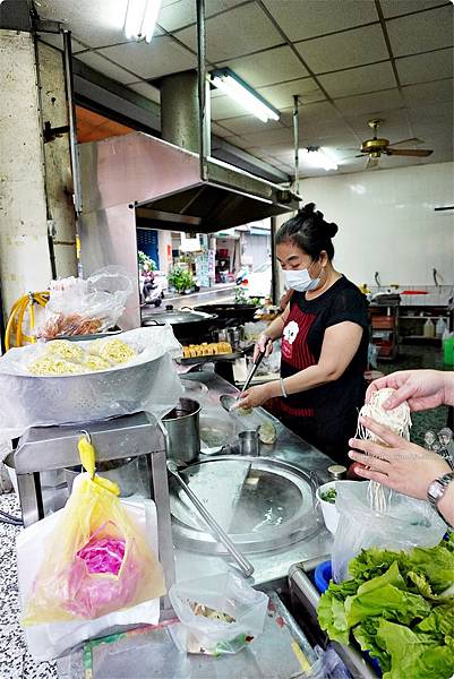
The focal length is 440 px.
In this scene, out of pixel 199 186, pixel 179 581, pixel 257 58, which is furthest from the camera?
pixel 257 58

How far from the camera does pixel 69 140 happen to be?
2855 millimetres

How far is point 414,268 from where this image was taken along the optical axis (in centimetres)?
900

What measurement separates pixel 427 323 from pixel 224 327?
21.1ft

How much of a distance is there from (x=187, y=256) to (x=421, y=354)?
18.4 ft

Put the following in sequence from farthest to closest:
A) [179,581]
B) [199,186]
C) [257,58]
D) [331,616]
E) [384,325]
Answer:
1. [384,325]
2. [257,58]
3. [199,186]
4. [179,581]
5. [331,616]

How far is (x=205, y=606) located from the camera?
3.09ft

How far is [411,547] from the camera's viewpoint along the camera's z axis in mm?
938

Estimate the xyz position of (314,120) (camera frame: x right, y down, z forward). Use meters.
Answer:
(1.11, -2.78, 5.64)

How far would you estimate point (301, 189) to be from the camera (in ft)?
31.7

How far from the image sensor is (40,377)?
927mm

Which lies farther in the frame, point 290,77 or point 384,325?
point 384,325

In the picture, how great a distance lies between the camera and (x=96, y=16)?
2973 millimetres

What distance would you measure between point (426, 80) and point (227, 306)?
3002 millimetres

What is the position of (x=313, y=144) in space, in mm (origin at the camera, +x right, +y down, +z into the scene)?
(1312, -2978, 6770)

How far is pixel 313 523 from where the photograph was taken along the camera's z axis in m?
1.23

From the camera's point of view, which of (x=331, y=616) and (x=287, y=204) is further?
(x=287, y=204)

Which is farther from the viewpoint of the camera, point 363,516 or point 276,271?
point 276,271

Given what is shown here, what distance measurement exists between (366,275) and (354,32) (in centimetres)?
642

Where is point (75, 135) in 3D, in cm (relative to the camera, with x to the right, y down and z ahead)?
(-95, -128, 278)

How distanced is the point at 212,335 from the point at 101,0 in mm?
2316

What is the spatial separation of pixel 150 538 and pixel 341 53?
4.17 meters

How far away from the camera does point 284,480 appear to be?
1.46 m
